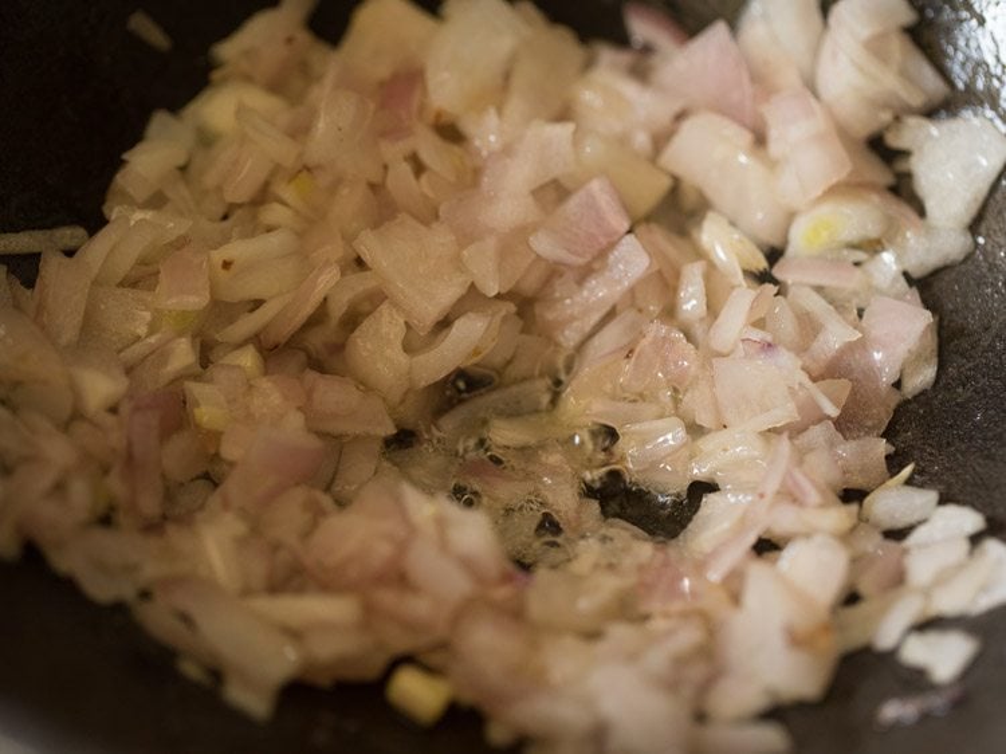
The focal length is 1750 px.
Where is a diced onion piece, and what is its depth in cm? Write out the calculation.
Position in the image: (729, 173)
Edge pixels: (682, 124), (785, 236)
Span in the image = sqrt((785 - 682)^2 + (236 - 124)^2) = 152 px
True span: about 1.4 cm
Distance from the camera = focal length * true span / span in the image = 1750 * 1.4 / 152 = 16.1 cm
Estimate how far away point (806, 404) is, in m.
0.15
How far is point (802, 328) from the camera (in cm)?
15.1
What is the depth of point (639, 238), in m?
0.16
